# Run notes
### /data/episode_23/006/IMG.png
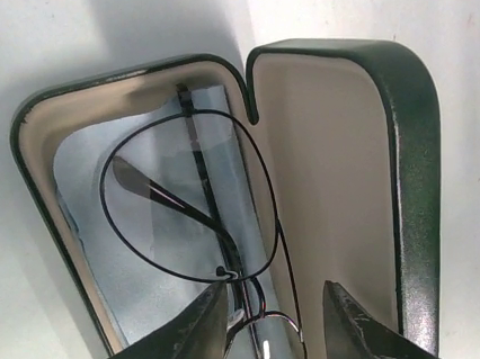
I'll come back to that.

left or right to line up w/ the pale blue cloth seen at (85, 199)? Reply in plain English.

It's left for the pale blue cloth seen at (85, 199).

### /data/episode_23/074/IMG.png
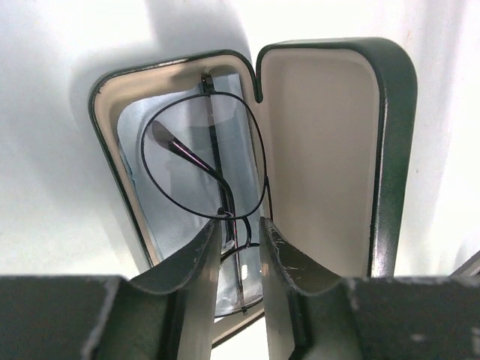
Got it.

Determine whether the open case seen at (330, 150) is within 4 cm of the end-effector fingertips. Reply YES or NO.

NO

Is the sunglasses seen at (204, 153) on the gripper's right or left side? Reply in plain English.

left

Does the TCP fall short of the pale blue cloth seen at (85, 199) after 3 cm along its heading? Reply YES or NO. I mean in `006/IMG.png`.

NO

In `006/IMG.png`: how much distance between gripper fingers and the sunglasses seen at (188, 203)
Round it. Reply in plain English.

Estimated at 4 cm.

